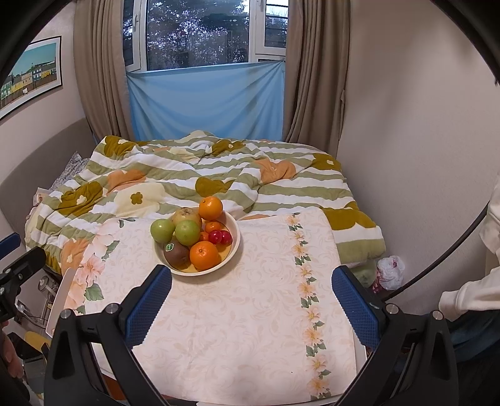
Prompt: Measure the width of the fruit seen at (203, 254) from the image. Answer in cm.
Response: Probably around 5.9 cm.

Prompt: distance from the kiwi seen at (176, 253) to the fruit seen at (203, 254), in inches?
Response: My estimate is 2.4 in.

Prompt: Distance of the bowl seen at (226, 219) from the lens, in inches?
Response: Depth: 18.3 in.

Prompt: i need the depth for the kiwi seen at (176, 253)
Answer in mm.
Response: The camera is 364 mm from the kiwi seen at (176, 253).

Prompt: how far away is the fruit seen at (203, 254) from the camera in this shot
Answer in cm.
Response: I'd say 36.0 cm.

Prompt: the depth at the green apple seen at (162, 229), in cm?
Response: The depth is 38.0 cm.

